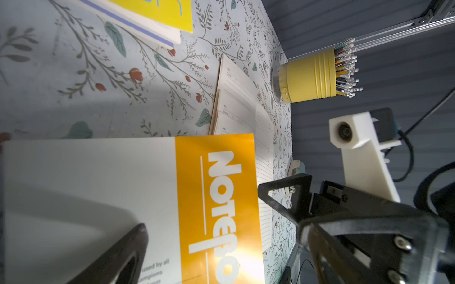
Pointing the TCP at the yellow cover near <171, 12> means moving it in the image up.
Right now, the notebook near <240, 116> is 192 millimetres from the gripper tips.
To be in line with the yellow cover near <171, 12>, the fingertips should slide 45 millimetres to the left.
